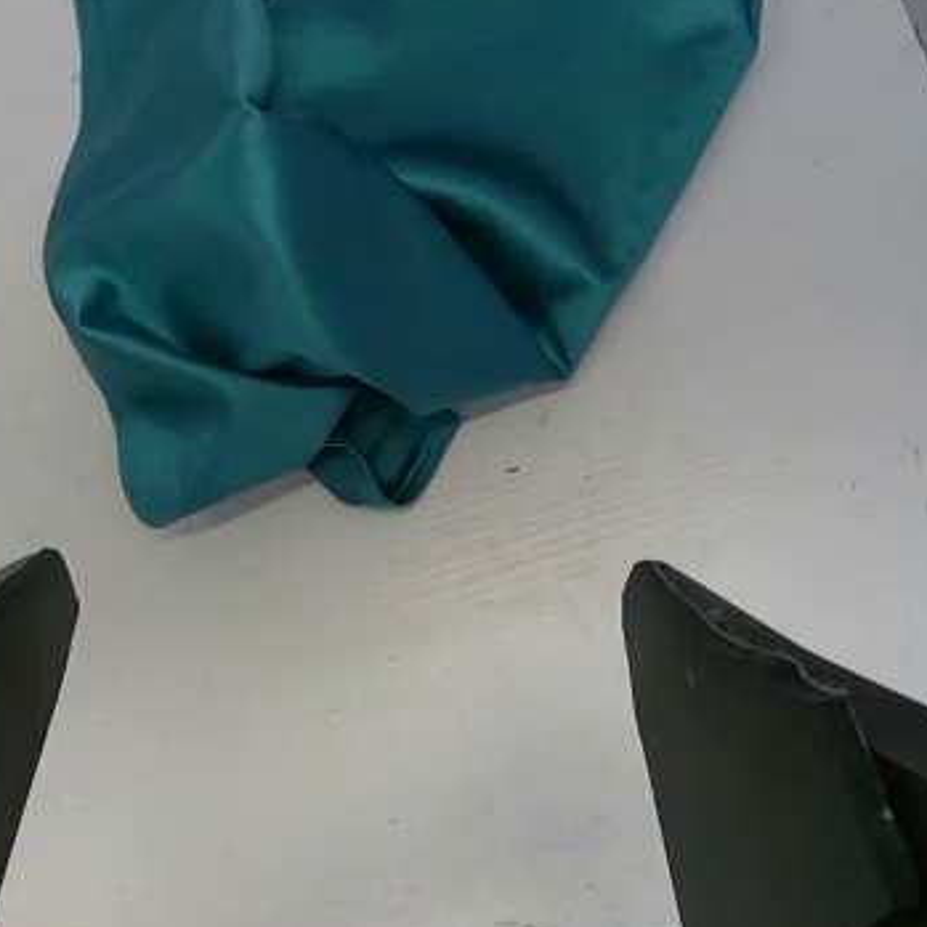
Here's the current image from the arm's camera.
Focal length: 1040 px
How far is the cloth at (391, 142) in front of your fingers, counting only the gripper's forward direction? Roughly 269 millimeters.
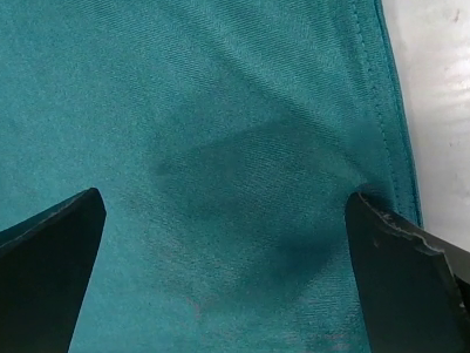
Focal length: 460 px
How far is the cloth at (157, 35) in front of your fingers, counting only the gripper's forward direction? Roughly 37 millimeters.
